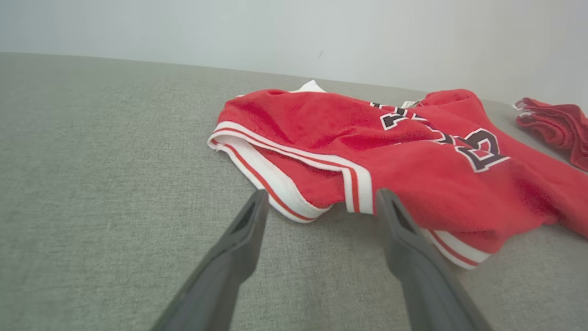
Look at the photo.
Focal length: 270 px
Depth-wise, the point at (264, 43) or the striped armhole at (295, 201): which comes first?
The striped armhole at (295, 201)

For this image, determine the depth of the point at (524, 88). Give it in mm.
About 731 mm

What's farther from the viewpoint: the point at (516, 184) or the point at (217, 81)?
The point at (217, 81)

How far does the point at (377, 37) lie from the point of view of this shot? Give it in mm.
About 594 mm

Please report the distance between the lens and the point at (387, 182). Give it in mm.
About 163 mm

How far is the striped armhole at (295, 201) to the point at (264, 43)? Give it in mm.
About 471 mm

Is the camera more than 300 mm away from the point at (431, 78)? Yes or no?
Yes

